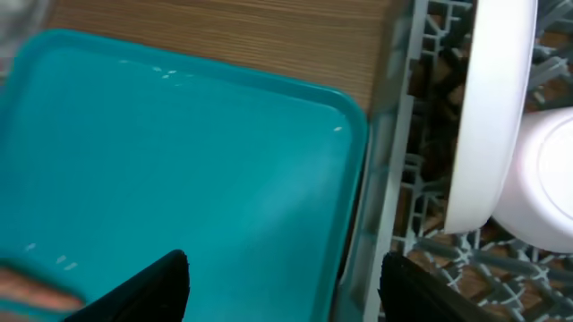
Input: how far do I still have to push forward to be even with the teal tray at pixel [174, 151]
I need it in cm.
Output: Roughly 22.0 cm.
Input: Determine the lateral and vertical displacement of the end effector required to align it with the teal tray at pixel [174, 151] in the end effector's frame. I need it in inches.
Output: 4.8 in left, 2.1 in down.
